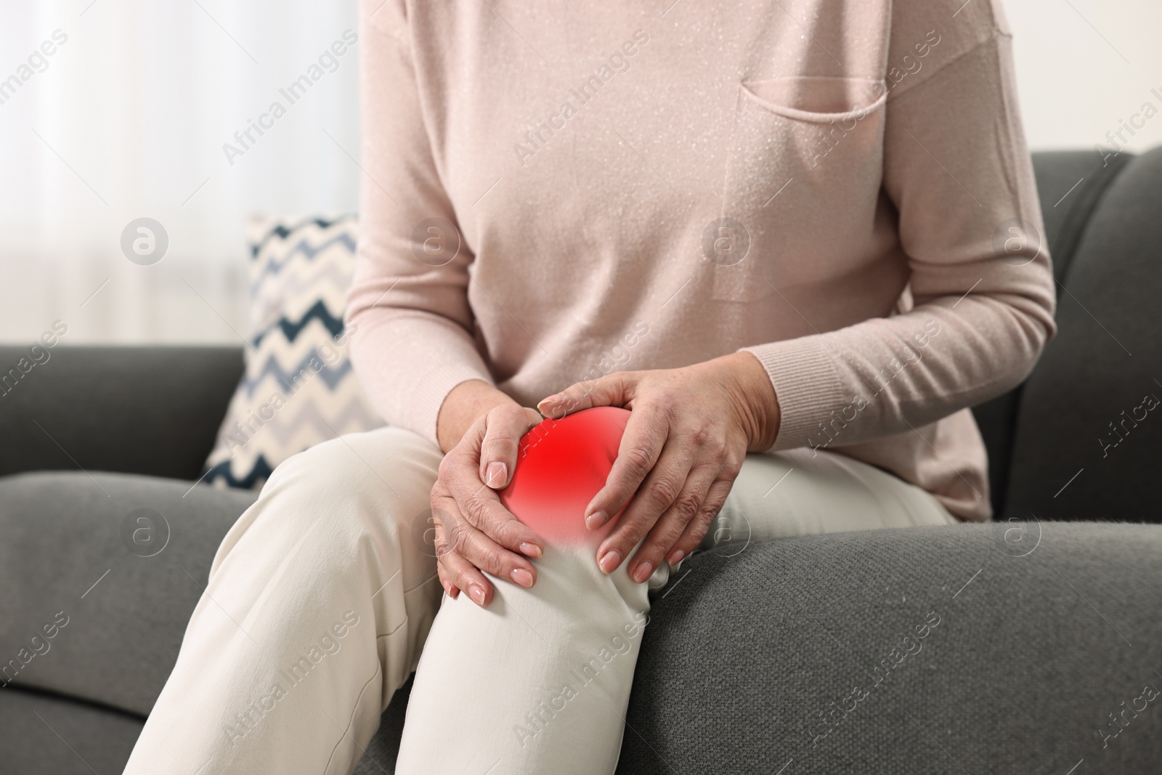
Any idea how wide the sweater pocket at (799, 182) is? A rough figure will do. 10 centimeters
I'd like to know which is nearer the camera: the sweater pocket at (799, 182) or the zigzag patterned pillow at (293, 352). the sweater pocket
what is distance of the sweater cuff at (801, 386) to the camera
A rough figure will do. 72 centimeters
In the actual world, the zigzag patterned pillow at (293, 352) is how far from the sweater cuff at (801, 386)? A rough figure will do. 73 centimeters
